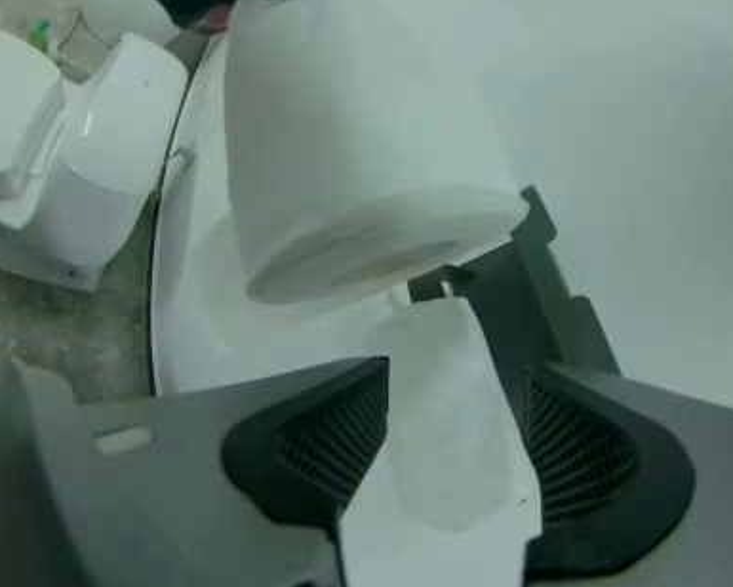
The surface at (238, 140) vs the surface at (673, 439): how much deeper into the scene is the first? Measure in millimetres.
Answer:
66 millimeters
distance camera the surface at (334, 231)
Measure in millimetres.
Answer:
74 millimeters
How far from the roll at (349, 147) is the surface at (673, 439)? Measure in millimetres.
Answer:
86 millimeters
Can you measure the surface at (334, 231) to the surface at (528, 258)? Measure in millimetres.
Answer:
85 millimeters
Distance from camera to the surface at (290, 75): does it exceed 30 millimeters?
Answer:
yes
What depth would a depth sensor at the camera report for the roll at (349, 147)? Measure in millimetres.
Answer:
67 millimeters
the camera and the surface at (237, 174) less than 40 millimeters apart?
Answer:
no
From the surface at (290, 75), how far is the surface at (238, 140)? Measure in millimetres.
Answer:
30 millimeters
